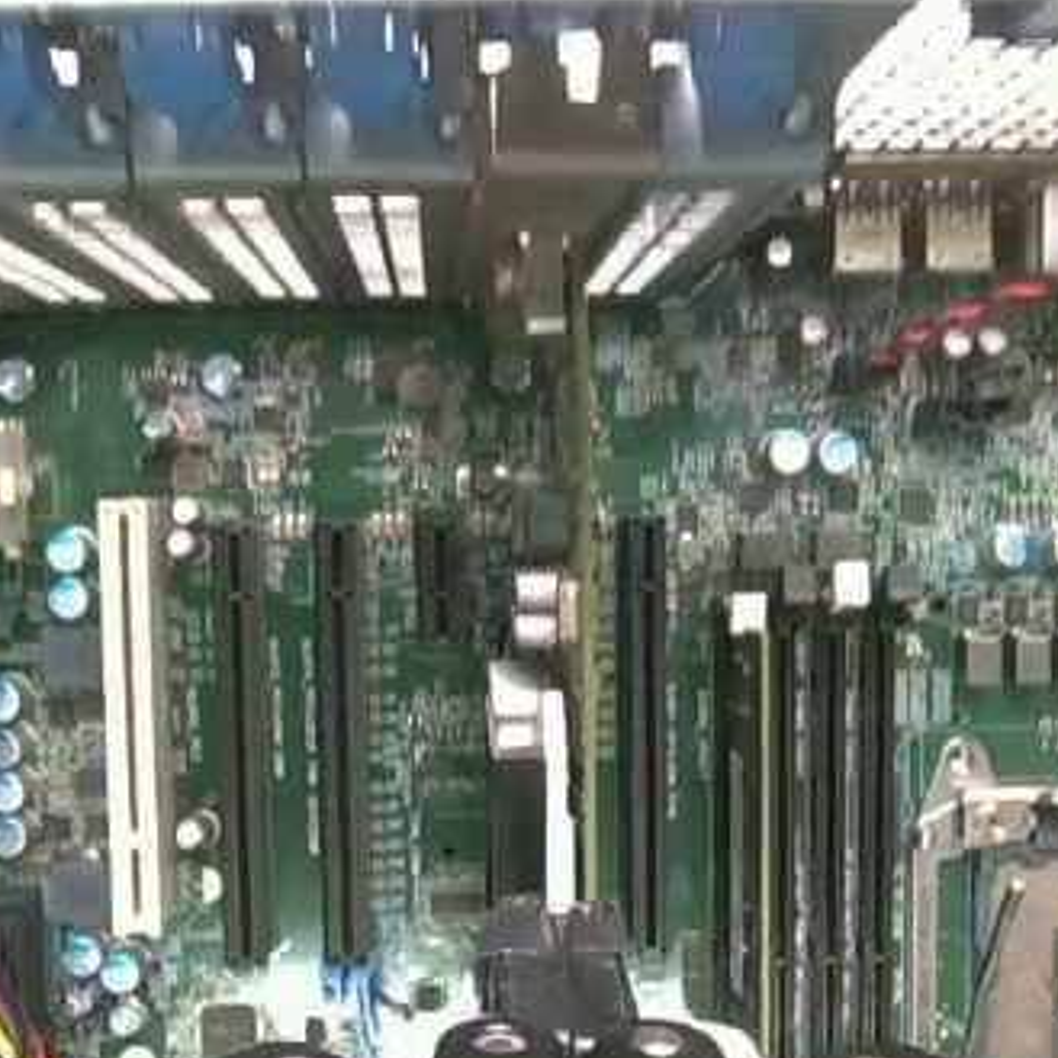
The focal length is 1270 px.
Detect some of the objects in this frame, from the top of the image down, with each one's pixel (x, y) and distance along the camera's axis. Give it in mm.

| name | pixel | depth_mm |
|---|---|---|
| blue plastic clip | [744, 56] | 137 |
| silver cylindrical capacitor | [789, 451] | 253 |
| white expansion slot | [130, 532] | 245 |
| black RAM slot | [638, 541] | 253 |
| black RAM slot | [438, 541] | 256 |
| silver cylindrical capacitor | [1011, 545] | 256 |
| silver cylindrical capacitor | [535, 590] | 203 |
| black RAM slot | [342, 705] | 259 |
| black RAM slot | [246, 763] | 258 |
| black RAM slot | [873, 828] | 263 |
| silver cylindrical capacitor | [197, 831] | 256 |

